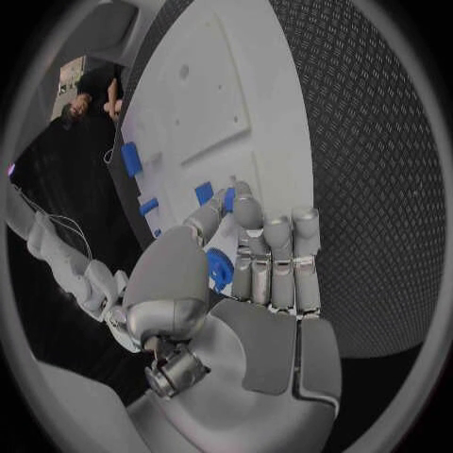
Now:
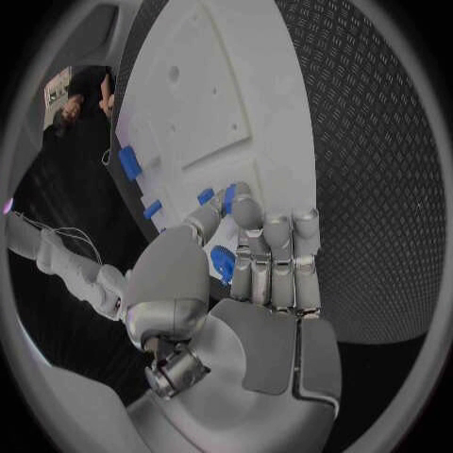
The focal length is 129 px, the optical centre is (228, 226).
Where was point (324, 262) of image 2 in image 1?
[323, 263]
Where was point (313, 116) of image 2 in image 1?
[309, 111]
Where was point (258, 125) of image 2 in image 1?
[257, 118]
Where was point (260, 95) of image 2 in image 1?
[260, 92]
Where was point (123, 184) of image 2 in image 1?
[121, 184]
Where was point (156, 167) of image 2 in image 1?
[156, 163]
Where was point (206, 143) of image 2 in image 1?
[207, 136]
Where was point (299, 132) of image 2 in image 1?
[296, 125]
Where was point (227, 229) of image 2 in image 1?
[223, 229]
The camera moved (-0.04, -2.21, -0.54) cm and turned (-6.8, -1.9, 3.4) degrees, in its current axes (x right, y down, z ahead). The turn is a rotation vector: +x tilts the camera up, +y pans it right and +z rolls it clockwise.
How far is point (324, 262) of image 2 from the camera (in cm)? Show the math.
In image 1: (323, 263)
Lens distortion: too large to triangulate
Depth by eye ≈ 13.0 cm
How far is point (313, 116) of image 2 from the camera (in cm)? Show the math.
In image 1: (309, 111)
Lens distortion: too large to triangulate
Depth by eye ≈ 7.2 cm
